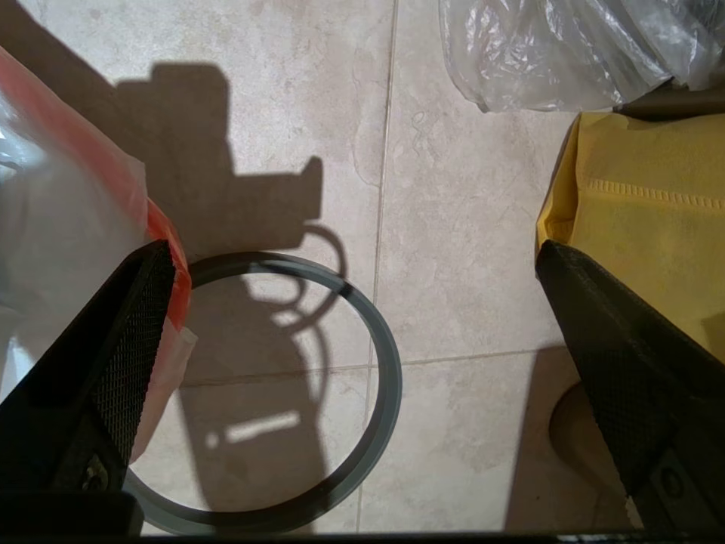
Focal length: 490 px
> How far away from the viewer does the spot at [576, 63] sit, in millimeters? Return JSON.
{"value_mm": 366}
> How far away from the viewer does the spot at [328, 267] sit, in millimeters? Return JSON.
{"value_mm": 399}
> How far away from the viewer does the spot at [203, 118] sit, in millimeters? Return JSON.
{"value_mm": 333}
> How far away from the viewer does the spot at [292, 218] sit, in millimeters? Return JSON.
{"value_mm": 377}
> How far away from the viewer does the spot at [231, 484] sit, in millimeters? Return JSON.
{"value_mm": 426}
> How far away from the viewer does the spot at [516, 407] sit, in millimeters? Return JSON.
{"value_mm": 514}
